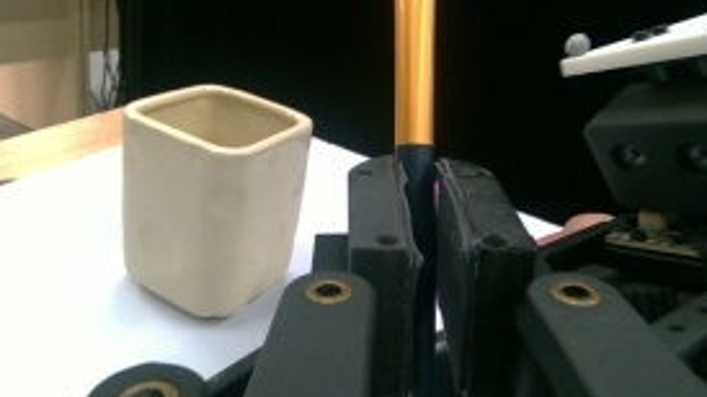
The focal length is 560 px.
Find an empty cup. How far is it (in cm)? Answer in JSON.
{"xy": [215, 194], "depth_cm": 27.5}
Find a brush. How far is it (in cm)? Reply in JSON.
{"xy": [411, 34], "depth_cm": 11.0}
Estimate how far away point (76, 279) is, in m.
0.33
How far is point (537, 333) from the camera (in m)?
0.07
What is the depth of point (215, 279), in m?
0.30
